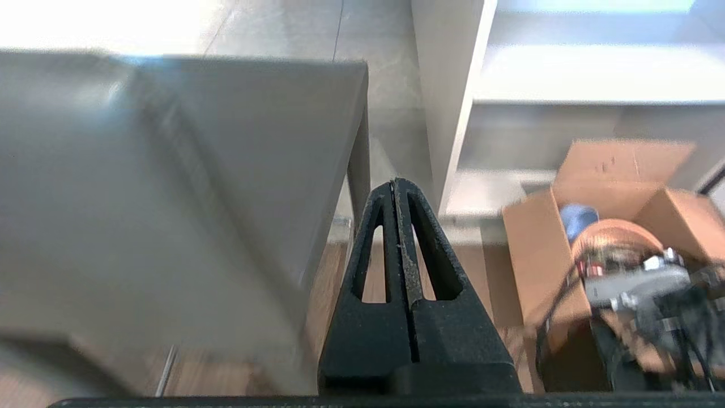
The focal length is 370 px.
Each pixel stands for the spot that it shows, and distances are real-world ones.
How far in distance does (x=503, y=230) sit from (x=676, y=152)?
406 millimetres

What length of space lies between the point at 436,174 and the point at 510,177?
21.1 centimetres

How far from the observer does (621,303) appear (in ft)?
2.142

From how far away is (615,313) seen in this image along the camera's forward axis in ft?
2.022

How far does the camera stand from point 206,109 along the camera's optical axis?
0.444m

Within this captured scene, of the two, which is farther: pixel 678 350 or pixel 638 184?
pixel 638 184

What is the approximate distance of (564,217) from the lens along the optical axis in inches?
32.07

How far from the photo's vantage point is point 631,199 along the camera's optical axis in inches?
32.82

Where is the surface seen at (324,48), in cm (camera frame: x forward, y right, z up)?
(166.3, -17.9, 72.1)

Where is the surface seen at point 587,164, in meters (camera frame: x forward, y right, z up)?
(0.762, 0.467, 0.088)

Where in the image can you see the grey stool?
[198,169]

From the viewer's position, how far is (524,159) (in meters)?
1.026

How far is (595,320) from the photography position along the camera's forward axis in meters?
0.609

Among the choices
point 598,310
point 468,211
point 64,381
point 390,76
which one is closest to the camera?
point 64,381

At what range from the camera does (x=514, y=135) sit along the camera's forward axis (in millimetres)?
1083

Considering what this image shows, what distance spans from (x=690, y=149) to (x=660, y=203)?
0.135 metres

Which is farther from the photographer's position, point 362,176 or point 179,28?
point 179,28

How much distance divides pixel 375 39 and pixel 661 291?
4.808 ft
